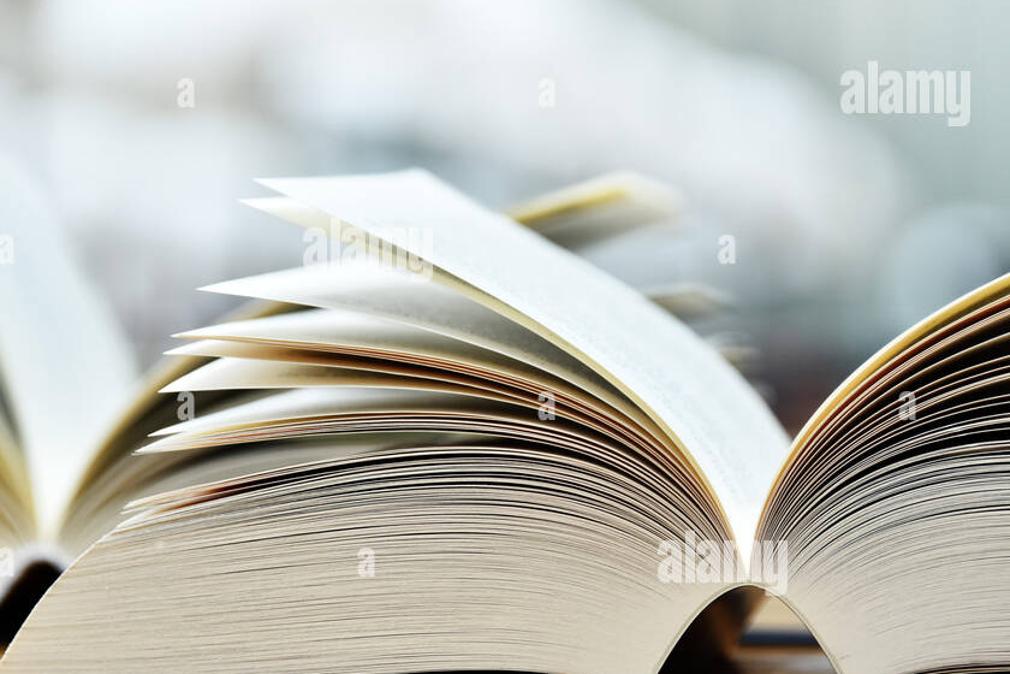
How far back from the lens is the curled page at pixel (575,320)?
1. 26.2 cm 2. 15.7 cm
1
